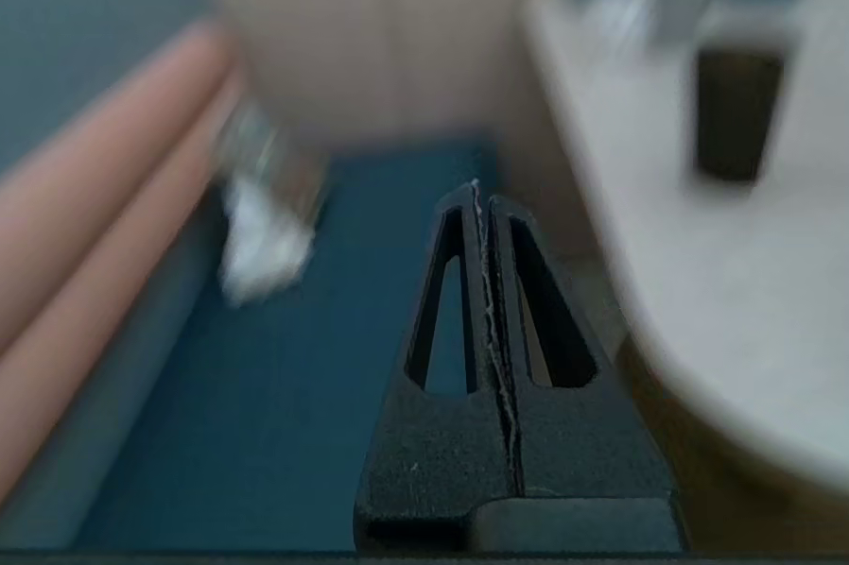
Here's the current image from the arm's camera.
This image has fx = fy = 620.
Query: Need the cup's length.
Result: 11.0 cm
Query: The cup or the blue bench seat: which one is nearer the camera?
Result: The cup
